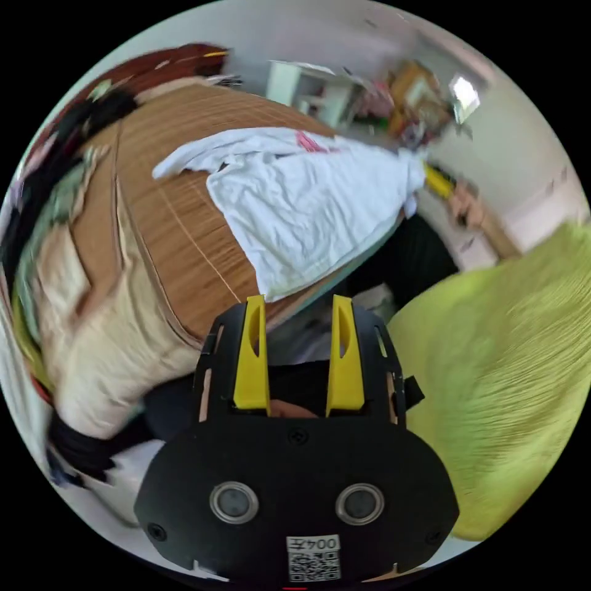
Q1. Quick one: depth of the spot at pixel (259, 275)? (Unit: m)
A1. Approximately 0.271 m.

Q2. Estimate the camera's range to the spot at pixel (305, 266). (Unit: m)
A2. Approximately 0.314 m.

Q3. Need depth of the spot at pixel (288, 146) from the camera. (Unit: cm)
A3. Approximately 38.9 cm.

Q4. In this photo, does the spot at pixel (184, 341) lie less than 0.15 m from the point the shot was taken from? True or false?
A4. False.

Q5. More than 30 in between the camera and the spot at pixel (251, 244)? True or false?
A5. False.

